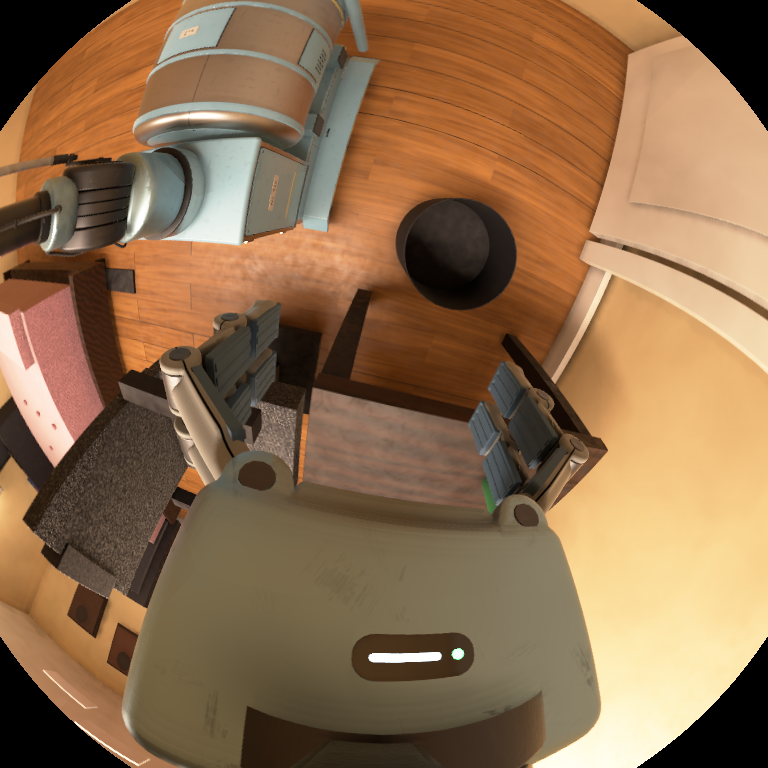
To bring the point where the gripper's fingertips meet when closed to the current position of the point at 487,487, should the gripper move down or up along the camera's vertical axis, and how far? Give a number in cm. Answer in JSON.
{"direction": "down", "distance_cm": 24.2}

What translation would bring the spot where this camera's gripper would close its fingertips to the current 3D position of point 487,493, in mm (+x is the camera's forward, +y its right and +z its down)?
(410, 231, 254)

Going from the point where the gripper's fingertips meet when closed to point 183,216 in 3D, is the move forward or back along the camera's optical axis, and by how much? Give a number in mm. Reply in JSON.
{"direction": "forward", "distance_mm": 208}

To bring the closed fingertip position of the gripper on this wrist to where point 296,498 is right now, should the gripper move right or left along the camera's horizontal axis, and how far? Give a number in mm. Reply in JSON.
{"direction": "left", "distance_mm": 17}

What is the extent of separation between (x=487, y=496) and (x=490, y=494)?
0.035 feet

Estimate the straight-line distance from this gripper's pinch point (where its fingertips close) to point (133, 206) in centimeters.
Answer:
49.6

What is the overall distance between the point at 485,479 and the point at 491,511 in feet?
0.277

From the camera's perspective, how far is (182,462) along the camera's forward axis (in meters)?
0.860

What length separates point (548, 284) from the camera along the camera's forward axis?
3.362ft

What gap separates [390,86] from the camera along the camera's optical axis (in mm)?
599

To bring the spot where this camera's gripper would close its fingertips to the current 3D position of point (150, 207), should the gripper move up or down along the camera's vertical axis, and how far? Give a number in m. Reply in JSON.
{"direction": "up", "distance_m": 0.279}

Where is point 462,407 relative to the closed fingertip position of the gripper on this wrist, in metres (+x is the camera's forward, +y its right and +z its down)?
(0.386, 0.156, 0.055)

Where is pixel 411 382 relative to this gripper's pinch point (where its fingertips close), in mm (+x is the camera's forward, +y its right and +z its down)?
(1191, 133, 1)

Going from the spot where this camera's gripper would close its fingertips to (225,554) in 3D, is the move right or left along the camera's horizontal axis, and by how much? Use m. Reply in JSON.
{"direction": "left", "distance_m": 0.025}

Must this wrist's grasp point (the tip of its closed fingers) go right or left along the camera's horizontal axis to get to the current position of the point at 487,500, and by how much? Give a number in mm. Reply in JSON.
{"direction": "right", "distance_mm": 230}

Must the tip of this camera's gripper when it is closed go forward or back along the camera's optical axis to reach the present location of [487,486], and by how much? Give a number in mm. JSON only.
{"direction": "forward", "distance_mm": 420}

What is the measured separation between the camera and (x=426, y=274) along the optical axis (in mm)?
1040

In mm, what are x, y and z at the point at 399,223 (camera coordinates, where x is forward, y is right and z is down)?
(933, 59, -612)

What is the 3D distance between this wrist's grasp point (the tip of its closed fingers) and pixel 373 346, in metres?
1.101
